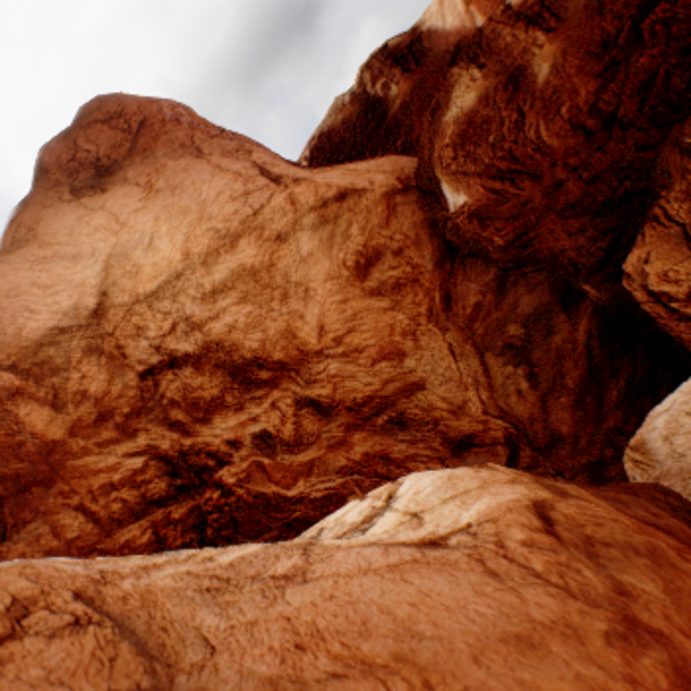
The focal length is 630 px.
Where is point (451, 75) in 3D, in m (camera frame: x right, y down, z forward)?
(2.92, -7.66, 18.35)

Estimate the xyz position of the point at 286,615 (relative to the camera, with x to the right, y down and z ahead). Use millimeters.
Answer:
(-520, 2276, 5273)

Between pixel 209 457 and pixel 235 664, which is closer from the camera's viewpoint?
pixel 235 664

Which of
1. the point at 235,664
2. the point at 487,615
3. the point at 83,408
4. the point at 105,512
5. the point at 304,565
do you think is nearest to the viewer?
the point at 235,664

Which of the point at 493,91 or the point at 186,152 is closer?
the point at 493,91

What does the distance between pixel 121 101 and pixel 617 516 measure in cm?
2455

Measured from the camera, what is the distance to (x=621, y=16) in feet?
52.8

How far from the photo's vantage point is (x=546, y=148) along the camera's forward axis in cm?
1732

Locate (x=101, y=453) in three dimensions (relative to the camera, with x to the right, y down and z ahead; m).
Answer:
(-7.35, 3.23, 18.16)

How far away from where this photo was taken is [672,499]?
29.2ft

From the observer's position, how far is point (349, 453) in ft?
60.1

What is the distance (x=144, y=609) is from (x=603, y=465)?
16.1 meters

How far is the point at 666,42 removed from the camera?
16009mm

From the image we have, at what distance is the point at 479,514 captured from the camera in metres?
7.08

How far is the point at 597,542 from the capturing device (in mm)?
6654

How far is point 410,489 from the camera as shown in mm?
8595

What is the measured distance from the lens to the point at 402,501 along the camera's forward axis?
830 centimetres

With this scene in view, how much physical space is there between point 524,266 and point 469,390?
13.7 ft

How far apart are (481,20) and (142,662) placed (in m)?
34.0

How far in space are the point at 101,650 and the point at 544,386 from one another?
49.5 ft

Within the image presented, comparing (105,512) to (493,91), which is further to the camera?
(105,512)

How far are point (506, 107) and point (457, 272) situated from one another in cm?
466

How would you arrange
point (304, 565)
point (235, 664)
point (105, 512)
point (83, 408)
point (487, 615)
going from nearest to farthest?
point (235, 664)
point (487, 615)
point (304, 565)
point (83, 408)
point (105, 512)
